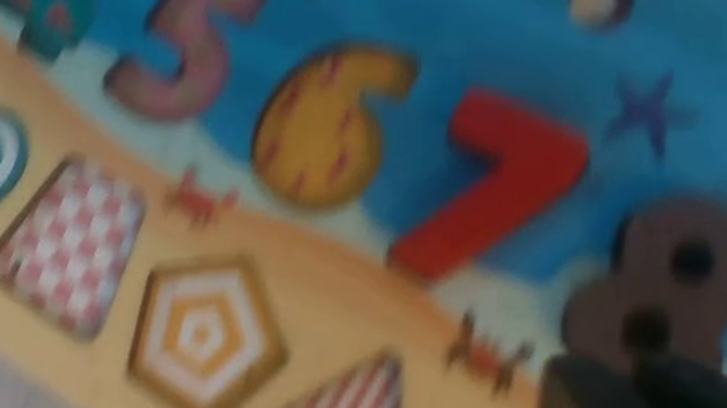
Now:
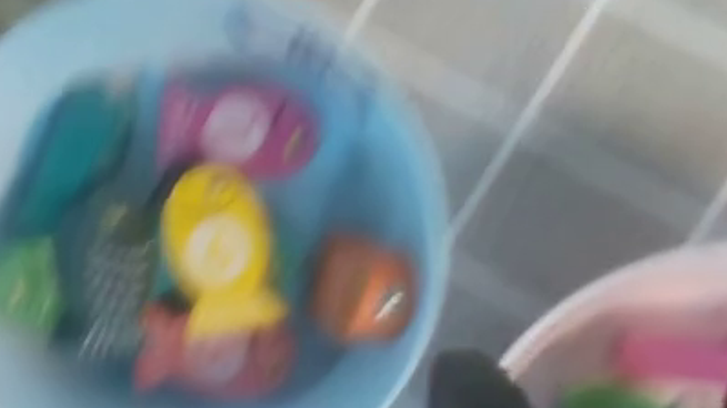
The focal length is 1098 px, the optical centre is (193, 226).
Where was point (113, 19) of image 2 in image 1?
out of view
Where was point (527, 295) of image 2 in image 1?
out of view
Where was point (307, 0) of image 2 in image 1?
out of view
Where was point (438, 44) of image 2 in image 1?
out of view
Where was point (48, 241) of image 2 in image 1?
out of view
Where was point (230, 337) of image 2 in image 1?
out of view
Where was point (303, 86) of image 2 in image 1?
out of view
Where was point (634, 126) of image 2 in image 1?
out of view
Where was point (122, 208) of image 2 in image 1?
out of view
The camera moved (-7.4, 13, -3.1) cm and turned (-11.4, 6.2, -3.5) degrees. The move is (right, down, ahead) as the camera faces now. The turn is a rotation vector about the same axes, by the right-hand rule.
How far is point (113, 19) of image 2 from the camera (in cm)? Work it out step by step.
Match in image 1: out of view, so can't triangulate
Depth by eye ≈ 26.3 cm
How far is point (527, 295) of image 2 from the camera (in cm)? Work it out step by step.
Match in image 1: out of view, so can't triangulate
Depth by eye ≈ 27.4 cm
